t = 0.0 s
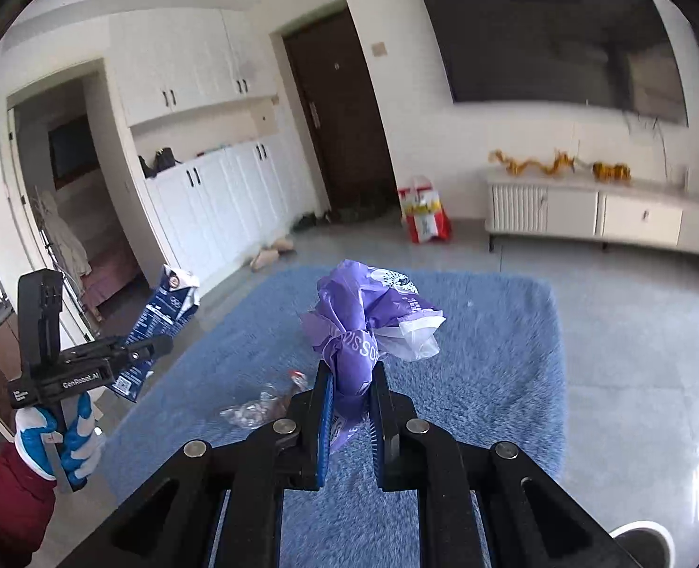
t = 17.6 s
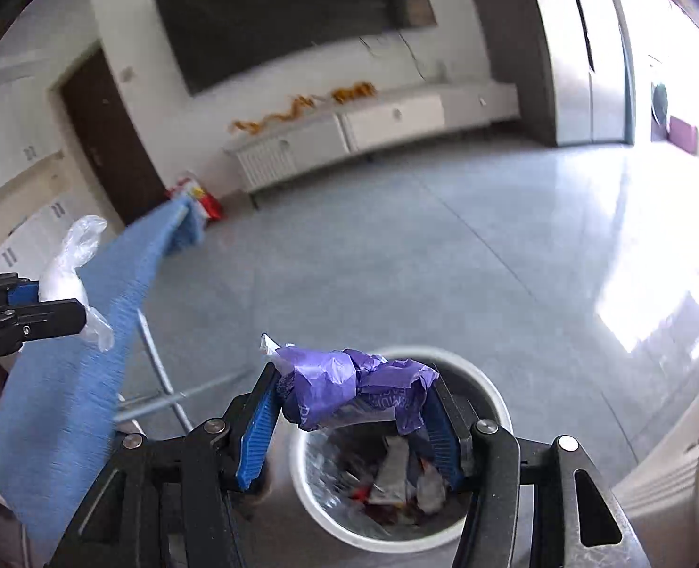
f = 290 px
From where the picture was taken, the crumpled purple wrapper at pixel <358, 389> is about 0.1 metres away.
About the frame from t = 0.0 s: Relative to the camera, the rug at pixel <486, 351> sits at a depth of 0.3 metres.
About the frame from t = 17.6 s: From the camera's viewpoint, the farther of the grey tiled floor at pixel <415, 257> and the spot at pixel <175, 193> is the spot at pixel <175, 193>.
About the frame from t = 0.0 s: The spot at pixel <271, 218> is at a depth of 2.4 metres.
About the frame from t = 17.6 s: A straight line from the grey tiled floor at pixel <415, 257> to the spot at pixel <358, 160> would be 1.0 metres long.
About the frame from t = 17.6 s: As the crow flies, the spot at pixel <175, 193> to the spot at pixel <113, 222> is 1.4 metres.
